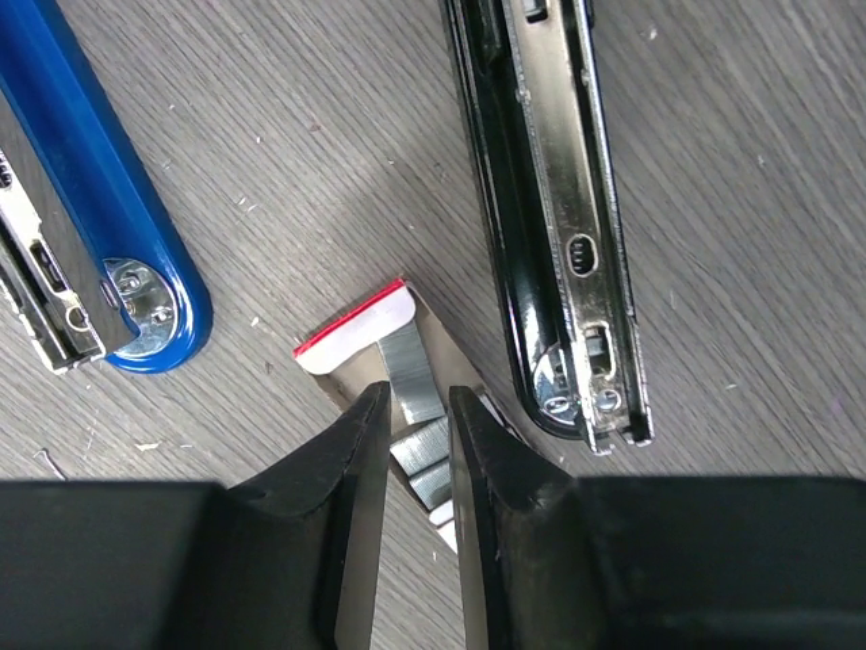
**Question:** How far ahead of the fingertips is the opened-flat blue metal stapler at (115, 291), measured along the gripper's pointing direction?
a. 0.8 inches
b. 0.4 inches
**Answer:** b.

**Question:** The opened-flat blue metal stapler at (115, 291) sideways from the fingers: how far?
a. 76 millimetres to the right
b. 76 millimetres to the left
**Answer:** b.

